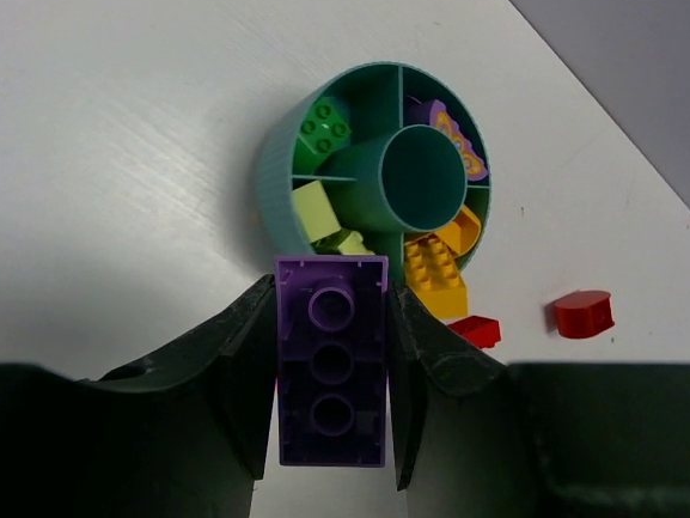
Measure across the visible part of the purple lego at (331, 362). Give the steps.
Actual size ≈ 6.1 cm
Edges: (331, 256), (331, 464)
Apparent size = 464 - 256 = 208 px
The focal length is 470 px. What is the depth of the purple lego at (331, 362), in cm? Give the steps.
Distance from the camera = focal length × actual size / apparent size = 470 × 6.1 / 208 = 13.8 cm
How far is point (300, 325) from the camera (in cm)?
13.6
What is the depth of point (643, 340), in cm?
56.6
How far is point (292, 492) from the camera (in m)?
0.358
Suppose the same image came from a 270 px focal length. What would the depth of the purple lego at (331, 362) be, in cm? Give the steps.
Distance from the camera = focal length × actual size / apparent size = 270 × 6.1 / 208 = 7.9 cm
